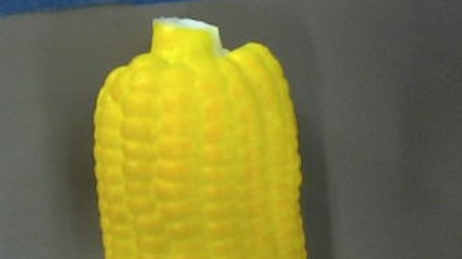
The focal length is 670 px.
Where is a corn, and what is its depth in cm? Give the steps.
Position in the image: (197, 159)
Edges: (102, 231), (300, 216)
Apparent size = √((300 − 102)² + (231 − 216)²) = 199 px
Real size ≈ 4.7 cm
Distance from the camera = focal length × real size ÷ apparent size = 670 × 4.7 ÷ 199 = 15.8 cm
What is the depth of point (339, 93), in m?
0.194
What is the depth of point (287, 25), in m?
0.192
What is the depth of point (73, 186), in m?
0.187
